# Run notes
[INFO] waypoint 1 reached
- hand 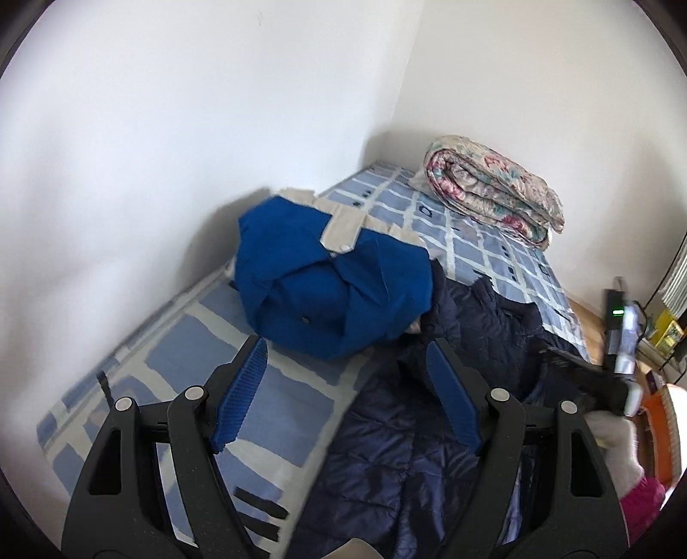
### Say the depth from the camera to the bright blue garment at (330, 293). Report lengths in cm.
36.6 cm

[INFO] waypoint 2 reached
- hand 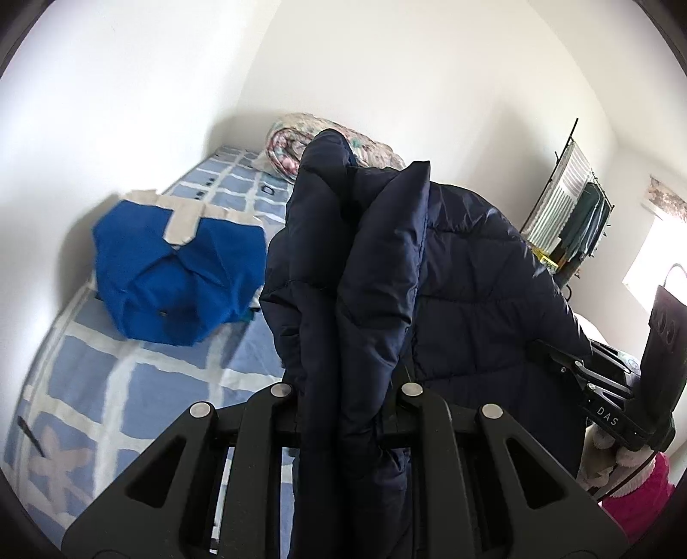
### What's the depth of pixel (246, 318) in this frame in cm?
39.3 cm

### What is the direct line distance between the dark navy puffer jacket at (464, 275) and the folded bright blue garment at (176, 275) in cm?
33.1 cm

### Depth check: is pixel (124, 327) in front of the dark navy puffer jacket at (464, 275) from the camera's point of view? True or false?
False

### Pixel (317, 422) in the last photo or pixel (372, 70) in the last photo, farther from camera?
Pixel (372, 70) in the last photo

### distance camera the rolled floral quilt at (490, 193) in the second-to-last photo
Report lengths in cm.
98.5 cm

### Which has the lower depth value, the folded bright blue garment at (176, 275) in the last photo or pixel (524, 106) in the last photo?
The folded bright blue garment at (176, 275) in the last photo

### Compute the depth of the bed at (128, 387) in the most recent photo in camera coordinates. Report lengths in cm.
21.9 cm

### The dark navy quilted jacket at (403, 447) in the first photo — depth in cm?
28.3 cm

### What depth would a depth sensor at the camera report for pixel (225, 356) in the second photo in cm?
33.0 cm

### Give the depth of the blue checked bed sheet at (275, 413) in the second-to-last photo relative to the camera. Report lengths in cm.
30.1 cm

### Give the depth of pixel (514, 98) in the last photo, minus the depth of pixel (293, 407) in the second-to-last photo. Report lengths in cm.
106.8 cm

